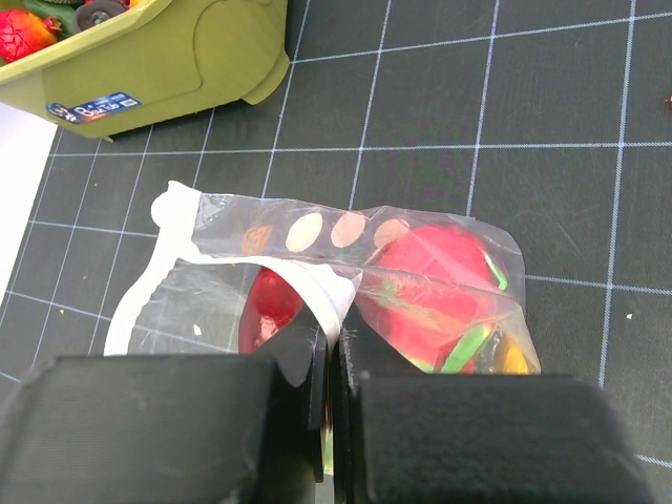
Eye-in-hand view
1. the depth at point (221, 141)?
a) 14.1 centimetres
b) 7.7 centimetres
c) 26.1 centimetres
d) 48.2 centimetres
d)
2. What is the Euclidean distance between point (344, 43) and point (158, 81)?
a) 7.4 centimetres
b) 12.1 centimetres
c) 19.7 centimetres
d) 32.2 centimetres
c)
3. If you measured from the camera, would point (29, 210) or point (357, 361) be closer?
a) point (357, 361)
b) point (29, 210)
a)
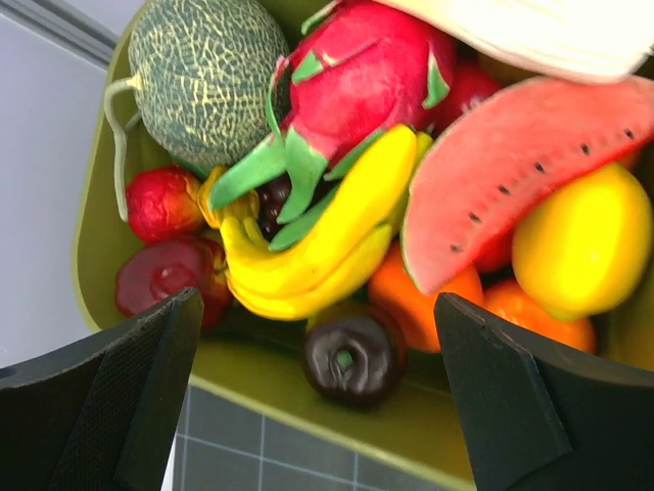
4. the depth at point (138, 70)?
a) 3.3 centimetres
b) 25.9 centimetres
c) 13.0 centimetres
d) 6.6 centimetres
b)
5. What is the Euclidean distance between point (138, 70) and point (384, 244)?
a) 2.7 centimetres
b) 5.2 centimetres
c) 10.1 centimetres
d) 19.5 centimetres
d)
6. If you measured from the camera, would point (66, 432) or point (486, 472) be closer?
a) point (486, 472)
b) point (66, 432)
b)
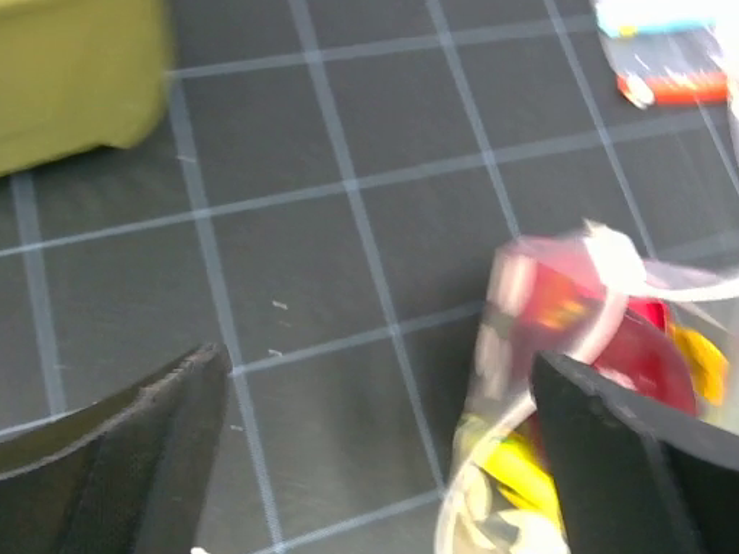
7. the depth at point (245, 135)?
a) 14.4 centimetres
b) 40.4 centimetres
c) 24.1 centimetres
b)
8. What is the Euclidean distance between point (639, 240) and point (100, 68)?
a) 37.7 centimetres
b) 80.0 centimetres
c) 17.8 centimetres
a)
9. If you measured from the camera, would point (168, 70) or point (168, 415) be closer?
a) point (168, 70)
b) point (168, 415)
b)
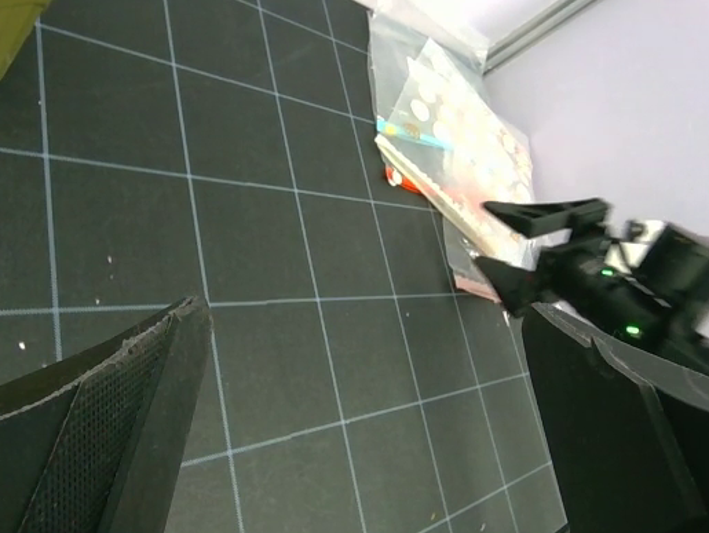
10. the depth at point (41, 201)?
a) 35.7 centimetres
b) 24.2 centimetres
a)
11. What is the Euclidean distance between point (41, 201) and point (599, 241)?
a) 47.6 centimetres
b) 78.4 centimetres
c) 28.8 centimetres
a)
12. If you measured from the camera, would point (146, 329) or point (236, 216) be closer?
a) point (236, 216)
b) point (146, 329)
b)
